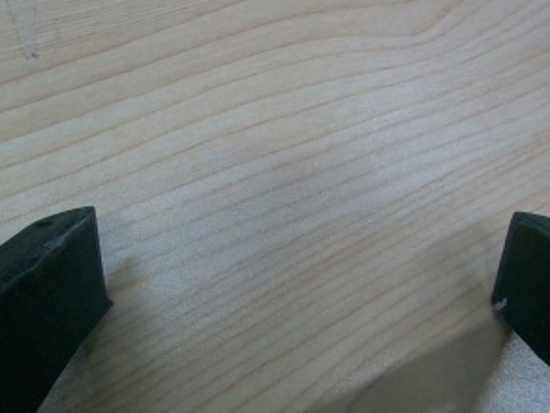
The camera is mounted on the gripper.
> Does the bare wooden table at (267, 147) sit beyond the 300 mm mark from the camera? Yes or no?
No.
